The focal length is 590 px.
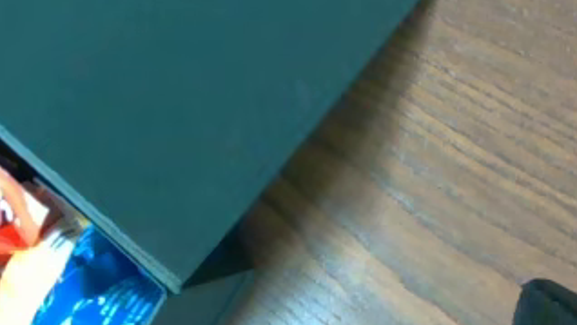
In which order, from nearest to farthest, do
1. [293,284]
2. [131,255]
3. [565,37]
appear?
[131,255], [565,37], [293,284]

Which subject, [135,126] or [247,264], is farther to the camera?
[247,264]

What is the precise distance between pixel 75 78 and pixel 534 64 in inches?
7.72

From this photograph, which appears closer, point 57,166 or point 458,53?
point 57,166

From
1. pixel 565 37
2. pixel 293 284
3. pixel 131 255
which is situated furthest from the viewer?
pixel 293 284

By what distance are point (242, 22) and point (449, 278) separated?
141mm

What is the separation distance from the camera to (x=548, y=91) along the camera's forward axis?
0.254 metres

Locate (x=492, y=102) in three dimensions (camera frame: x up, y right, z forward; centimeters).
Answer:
(2.6, 8.6, 26.0)

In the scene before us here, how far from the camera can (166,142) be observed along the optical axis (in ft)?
0.772

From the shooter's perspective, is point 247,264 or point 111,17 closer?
point 111,17

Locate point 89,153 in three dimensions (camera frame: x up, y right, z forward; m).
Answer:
(0.004, -0.081, 0.233)

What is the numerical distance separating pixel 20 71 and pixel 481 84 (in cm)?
20.4

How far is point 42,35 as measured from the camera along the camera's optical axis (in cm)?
26.1

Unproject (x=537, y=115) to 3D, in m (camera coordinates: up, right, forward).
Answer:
(0.020, 0.102, 0.255)

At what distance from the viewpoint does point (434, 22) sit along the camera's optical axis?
268mm

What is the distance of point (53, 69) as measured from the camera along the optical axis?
252 millimetres

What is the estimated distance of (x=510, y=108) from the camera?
0.258 m

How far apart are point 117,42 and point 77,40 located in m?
0.020

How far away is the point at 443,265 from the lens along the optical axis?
0.263 meters

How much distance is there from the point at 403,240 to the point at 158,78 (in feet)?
0.420

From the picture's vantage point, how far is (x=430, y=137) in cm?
26.7

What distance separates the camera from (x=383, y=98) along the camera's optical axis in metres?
0.274

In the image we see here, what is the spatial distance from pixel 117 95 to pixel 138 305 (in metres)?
0.087
